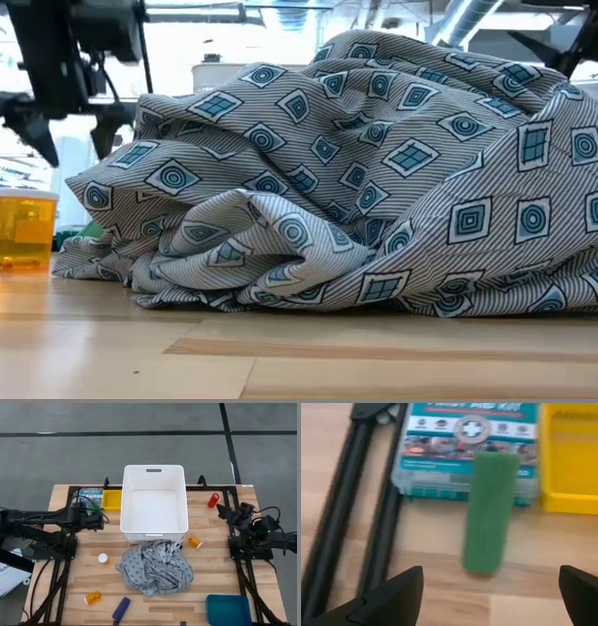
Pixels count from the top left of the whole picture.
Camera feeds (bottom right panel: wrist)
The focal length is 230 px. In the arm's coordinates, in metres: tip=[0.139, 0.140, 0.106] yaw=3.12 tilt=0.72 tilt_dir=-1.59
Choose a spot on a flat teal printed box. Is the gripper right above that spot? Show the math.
Flat teal printed box: at (468, 439)
Where the gripper would land: (485, 600)
Offset right in the image ≈ -0.015 m
Offset up in the image ≈ 0.151 m
Image right, in the arm's axes = (cos(yaw), sin(yaw)) = (cos(3.12), sin(3.12)) = (-1.000, 0.022)
Image up, in the arm's axes = (-sin(yaw), cos(yaw)) = (-0.022, -1.000)
Move = offset right × image right + offset up × image up = -0.015 × (-1.000, 0.022) + 0.151 × (-0.022, -1.000) = (0.012, -0.151) m
Target = tip + move = (0.139, 0.140) + (0.012, -0.151) = (0.151, -0.011) m
Length of the move = √(0.012² + (-0.151)²) = 0.151 m
Lined up (within 0.02 m)? 0.151 ≥ 0.02, so no
